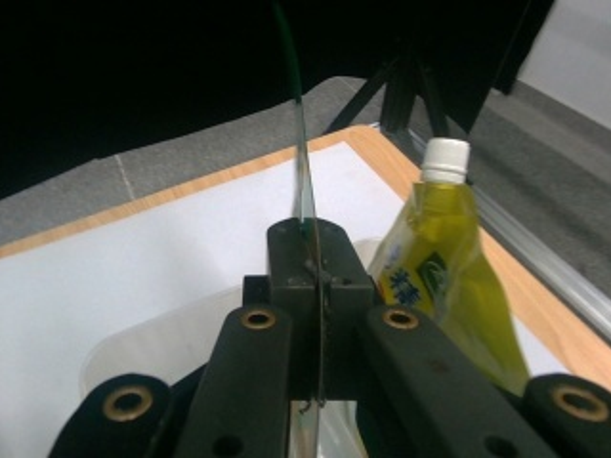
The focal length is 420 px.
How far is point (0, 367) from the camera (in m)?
0.352
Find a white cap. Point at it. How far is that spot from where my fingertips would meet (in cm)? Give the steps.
Where the fingertips would meet: at (299, 260), depth ≈ 11.2 cm
White cap: at (445, 161), depth ≈ 19.5 cm
Forward = object depth - fingertip depth = 19.5 - 11.2 = 8.3 cm
Right of the fingertips ≈ 7.6 cm
Down from the fingertips ≈ -4.1 cm
Distance = sqrt(forward^2 + right^2 + down^2) = sqrt(8.3^2 + 7.6^2 + (-4.1)^2) = 12.0 cm
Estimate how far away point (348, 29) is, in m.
1.318
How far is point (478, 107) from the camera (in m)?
1.256
